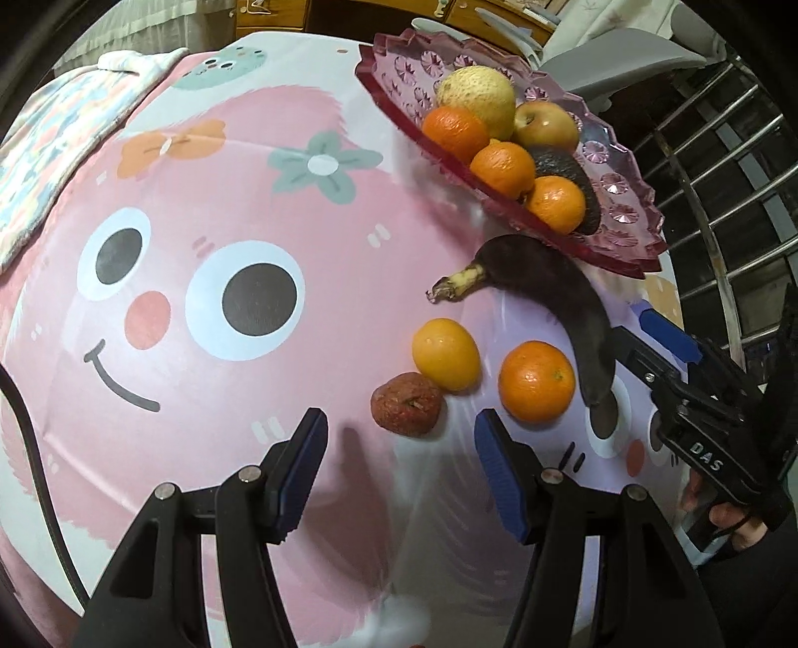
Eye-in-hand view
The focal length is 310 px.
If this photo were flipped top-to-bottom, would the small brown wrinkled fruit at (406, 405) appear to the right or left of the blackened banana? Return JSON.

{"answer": "left"}

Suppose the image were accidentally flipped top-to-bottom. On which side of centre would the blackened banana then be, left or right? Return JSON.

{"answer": "right"}

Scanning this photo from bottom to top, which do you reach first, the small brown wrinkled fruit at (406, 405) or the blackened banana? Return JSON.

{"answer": "the small brown wrinkled fruit"}

